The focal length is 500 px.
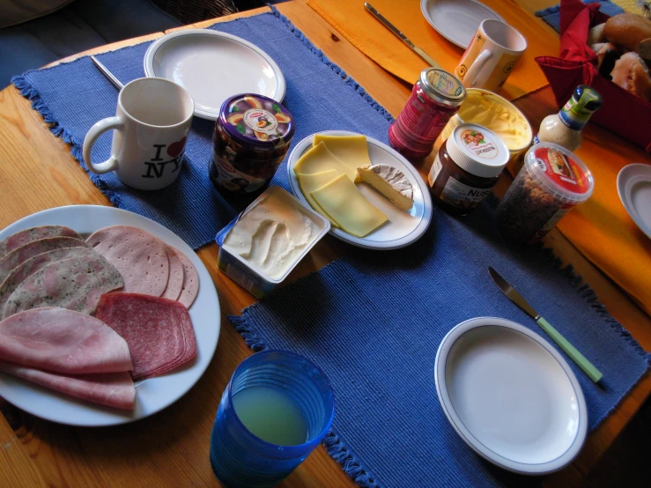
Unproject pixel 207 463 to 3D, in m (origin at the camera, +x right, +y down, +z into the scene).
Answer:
(-0.13, 0.25, 0.56)

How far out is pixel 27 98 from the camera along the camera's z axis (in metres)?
0.82

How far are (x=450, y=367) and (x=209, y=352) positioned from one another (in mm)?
344

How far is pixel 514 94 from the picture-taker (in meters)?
1.25

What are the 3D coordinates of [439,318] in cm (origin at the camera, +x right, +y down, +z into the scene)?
(18, 12, 79)

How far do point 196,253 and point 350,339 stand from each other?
0.26 metres

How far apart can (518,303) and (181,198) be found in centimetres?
59

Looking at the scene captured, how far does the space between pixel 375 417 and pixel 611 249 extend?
2.07ft

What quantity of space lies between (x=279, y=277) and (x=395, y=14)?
931 mm

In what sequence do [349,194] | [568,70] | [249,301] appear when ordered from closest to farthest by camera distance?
1. [249,301]
2. [349,194]
3. [568,70]

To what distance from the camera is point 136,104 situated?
2.43 ft

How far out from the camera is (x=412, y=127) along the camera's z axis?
3.17ft

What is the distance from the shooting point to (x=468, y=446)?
664 mm

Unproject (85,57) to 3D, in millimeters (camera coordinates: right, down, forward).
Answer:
(-442, -342, 917)

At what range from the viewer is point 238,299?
708 millimetres

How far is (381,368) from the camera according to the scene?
27.8 inches

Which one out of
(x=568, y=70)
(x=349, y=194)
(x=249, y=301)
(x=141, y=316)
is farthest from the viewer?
(x=568, y=70)

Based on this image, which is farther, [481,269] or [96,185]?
[481,269]

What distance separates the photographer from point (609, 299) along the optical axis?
917mm

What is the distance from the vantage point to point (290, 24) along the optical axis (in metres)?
1.18

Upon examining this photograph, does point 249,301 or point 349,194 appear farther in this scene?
point 349,194

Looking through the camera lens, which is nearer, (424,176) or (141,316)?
(141,316)

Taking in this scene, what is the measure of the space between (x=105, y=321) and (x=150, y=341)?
0.18ft
